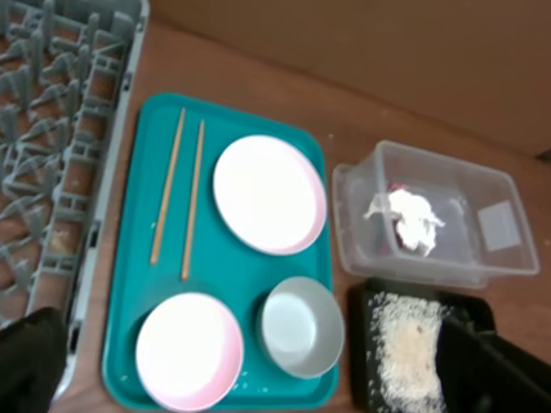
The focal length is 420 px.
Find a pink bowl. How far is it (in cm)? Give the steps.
Location: (190, 340)
Endpoints: (136, 352), (243, 352)
Size in the image = 243 - 136 = 107 px
Physical size ≈ 11.8 cm
Depth = focal length * physical size / size in the image = 420 * 11.8 / 107 = 46.3 cm
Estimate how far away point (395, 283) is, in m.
0.640
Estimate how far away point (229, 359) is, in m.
0.474
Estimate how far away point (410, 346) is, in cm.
64.0
